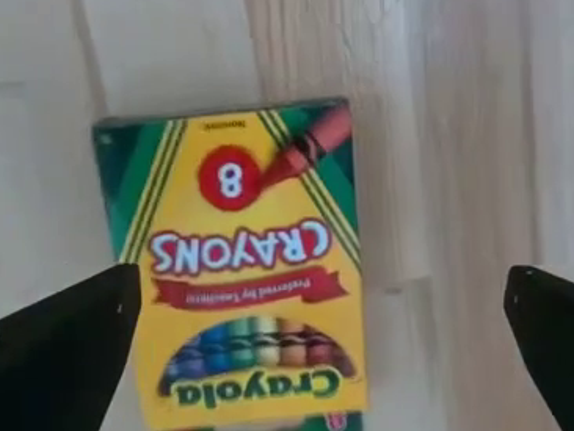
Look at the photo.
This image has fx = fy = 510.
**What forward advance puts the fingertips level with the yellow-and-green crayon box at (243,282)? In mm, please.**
Approx. 33 mm.

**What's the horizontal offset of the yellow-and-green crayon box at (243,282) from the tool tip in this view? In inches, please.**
For the yellow-and-green crayon box at (243,282): 0.8 in to the left.

